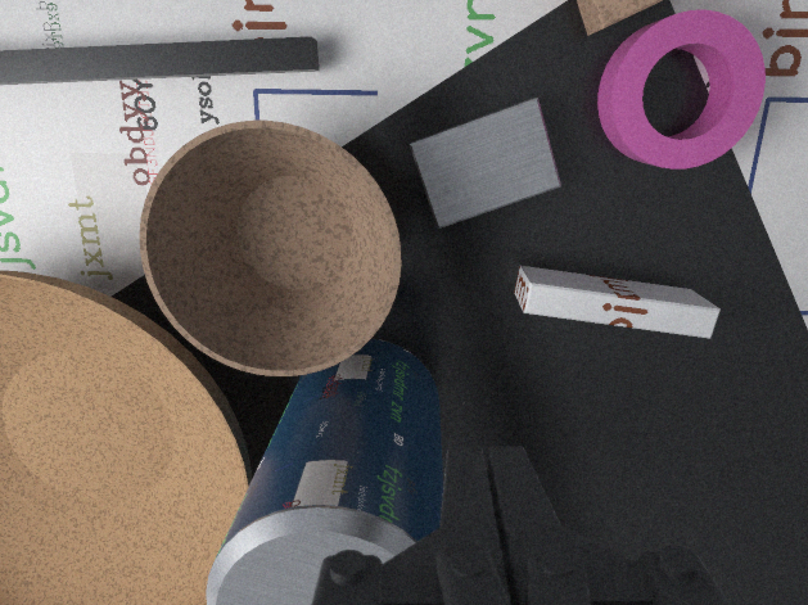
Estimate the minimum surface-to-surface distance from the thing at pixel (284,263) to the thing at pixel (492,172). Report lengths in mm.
Around 23mm
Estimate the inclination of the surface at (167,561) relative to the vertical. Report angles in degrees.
Around 55 deg
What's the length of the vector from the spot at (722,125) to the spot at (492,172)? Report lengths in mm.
Around 83mm
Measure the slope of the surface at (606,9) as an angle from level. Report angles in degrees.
Around 2 deg
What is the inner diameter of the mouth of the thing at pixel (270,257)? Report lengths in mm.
Around 86mm
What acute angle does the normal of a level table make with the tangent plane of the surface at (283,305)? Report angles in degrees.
Around 33 deg
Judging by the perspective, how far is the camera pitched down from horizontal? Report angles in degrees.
Around 71 deg
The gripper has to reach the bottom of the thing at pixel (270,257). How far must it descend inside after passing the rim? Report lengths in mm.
Around 39mm
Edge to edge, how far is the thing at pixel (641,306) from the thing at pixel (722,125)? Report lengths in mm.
Around 48mm
